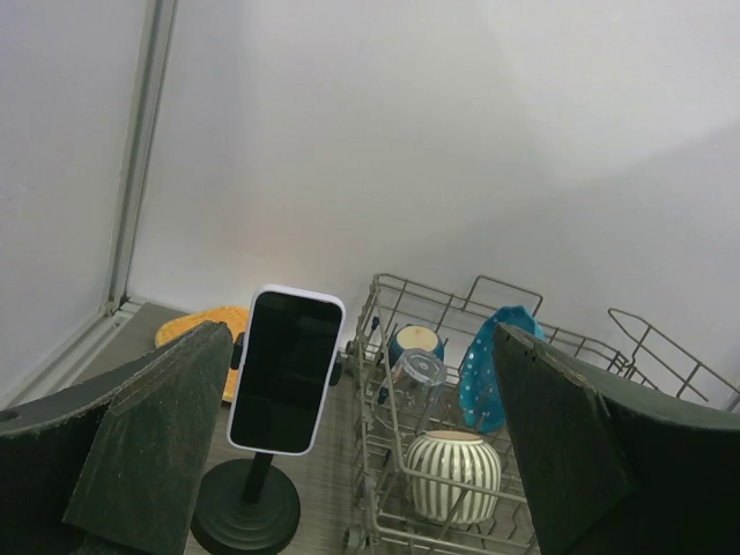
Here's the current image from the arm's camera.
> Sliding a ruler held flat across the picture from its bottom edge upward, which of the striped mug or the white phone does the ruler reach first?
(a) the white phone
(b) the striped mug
(b)
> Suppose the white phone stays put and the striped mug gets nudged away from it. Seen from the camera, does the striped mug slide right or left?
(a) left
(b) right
(b)
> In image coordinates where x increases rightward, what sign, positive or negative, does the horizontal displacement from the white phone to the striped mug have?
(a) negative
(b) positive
(b)
